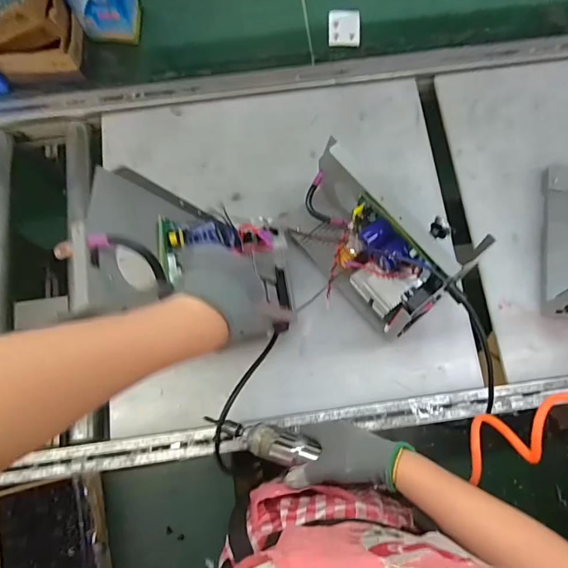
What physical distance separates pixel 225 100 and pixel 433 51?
0.412m

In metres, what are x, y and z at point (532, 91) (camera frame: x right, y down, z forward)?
(0.467, -0.353, 0.785)

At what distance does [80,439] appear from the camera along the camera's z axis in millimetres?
660

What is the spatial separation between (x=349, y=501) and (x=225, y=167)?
2.010 feet

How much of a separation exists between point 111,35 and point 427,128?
0.612 meters

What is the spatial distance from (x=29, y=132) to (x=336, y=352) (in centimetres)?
78.3

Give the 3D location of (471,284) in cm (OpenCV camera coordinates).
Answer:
(32.5, 0.3, 69.0)

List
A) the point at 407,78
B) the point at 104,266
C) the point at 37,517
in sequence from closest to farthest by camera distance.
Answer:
the point at 104,266
the point at 37,517
the point at 407,78

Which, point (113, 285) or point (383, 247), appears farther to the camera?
point (383, 247)

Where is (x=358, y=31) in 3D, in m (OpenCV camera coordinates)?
(0.148, -0.474, 0.851)

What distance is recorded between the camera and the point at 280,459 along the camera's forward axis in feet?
1.579

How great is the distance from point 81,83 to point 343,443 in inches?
32.18

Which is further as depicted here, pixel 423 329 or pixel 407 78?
pixel 407 78

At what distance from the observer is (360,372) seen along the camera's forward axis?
64.7 centimetres

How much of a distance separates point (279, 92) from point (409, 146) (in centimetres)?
27.4

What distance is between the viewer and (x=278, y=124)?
0.829m

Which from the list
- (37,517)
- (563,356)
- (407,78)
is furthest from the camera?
(407,78)

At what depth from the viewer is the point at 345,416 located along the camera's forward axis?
621 mm

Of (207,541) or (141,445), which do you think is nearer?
(207,541)

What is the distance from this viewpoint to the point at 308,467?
441 mm

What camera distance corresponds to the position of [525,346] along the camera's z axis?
2.117 ft

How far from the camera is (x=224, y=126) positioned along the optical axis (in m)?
0.837

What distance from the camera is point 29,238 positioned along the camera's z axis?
894 millimetres
